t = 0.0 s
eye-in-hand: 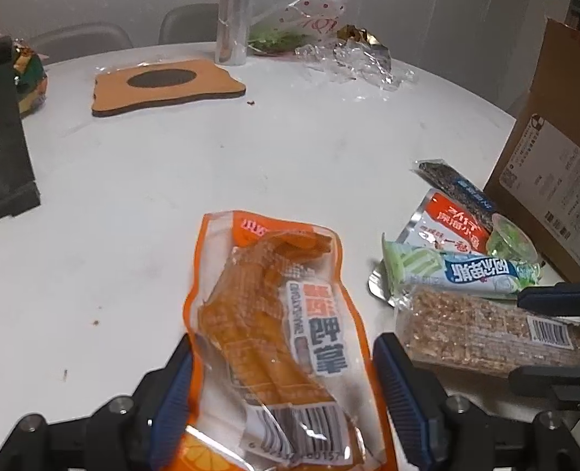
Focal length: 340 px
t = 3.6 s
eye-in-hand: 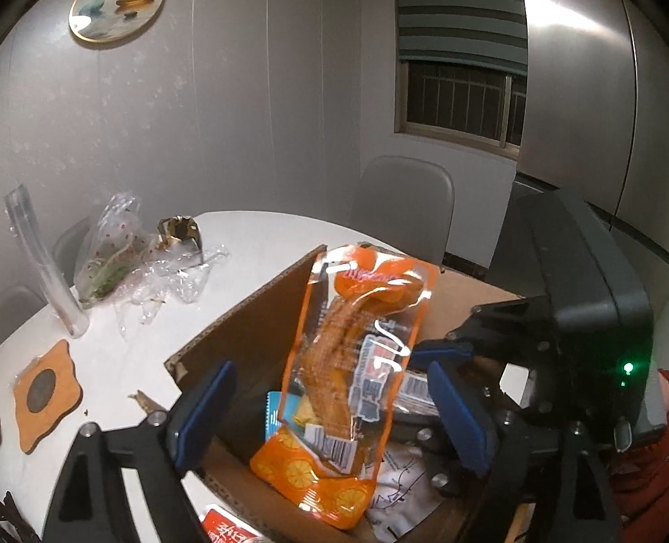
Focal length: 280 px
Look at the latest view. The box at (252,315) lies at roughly 0.15 meters from the camera.
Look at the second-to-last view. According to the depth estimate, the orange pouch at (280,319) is 0.13 meters from the camera.
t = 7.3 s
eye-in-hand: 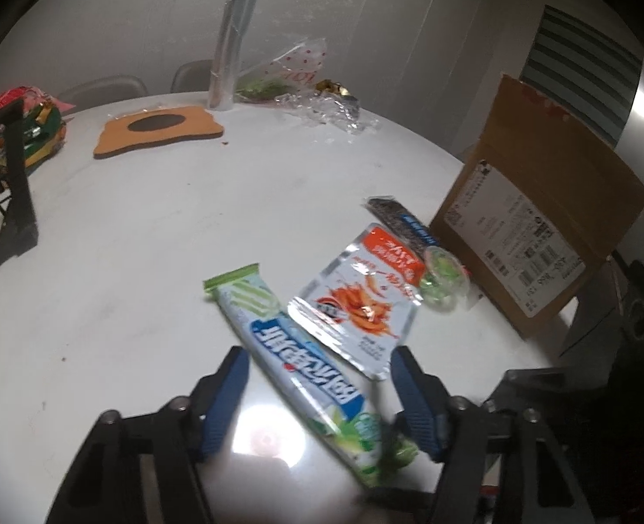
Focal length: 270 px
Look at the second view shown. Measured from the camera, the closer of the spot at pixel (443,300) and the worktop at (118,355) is the spot at pixel (443,300).
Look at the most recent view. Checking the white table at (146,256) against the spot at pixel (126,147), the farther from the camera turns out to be the spot at pixel (126,147).
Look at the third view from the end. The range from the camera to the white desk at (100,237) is 0.18 meters.
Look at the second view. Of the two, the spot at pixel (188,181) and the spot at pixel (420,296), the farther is the spot at pixel (188,181).
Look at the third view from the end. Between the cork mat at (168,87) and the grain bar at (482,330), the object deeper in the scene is the cork mat.
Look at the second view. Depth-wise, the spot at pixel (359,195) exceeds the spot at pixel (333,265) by 0.98 meters.
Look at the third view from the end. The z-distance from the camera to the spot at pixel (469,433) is 0.06 meters.
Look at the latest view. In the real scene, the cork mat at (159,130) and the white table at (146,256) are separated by 0.25 meters, point to point.
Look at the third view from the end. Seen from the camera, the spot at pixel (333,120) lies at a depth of 0.35 meters.
